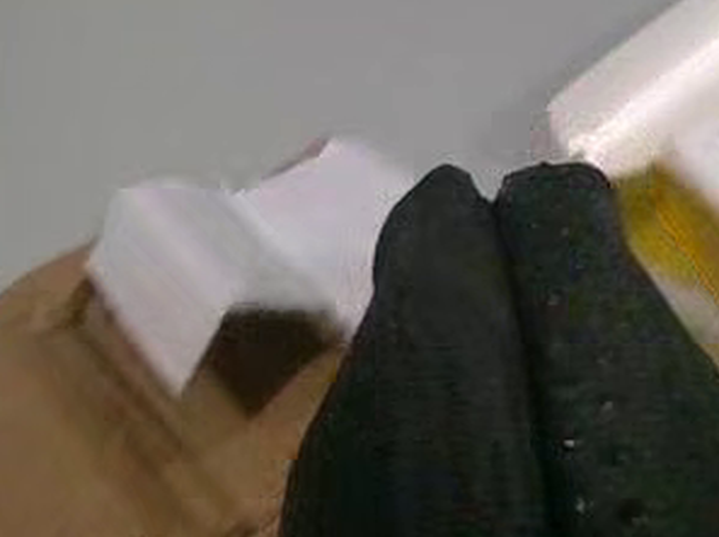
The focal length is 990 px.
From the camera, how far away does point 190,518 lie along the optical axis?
0.439 feet

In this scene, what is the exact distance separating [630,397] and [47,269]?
134 mm

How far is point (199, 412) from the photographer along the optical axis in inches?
5.63

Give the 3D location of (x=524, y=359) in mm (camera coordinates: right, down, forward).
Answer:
(11, 6, 69)

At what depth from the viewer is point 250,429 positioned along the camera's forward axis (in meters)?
0.14

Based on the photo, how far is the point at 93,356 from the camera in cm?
15.6

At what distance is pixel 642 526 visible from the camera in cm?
5.8

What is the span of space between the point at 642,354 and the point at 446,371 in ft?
0.04

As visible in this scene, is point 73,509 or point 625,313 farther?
point 73,509

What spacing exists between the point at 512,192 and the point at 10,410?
0.10 m

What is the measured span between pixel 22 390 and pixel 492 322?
0.11m

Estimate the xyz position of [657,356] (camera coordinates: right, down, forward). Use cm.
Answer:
(2.0, 0.6, 6.5)

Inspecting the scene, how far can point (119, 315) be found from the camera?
15.2 cm

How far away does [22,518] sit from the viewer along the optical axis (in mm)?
142

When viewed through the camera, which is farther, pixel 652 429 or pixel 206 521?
pixel 206 521

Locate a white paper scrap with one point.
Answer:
(236,257)

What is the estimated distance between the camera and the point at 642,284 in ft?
0.24
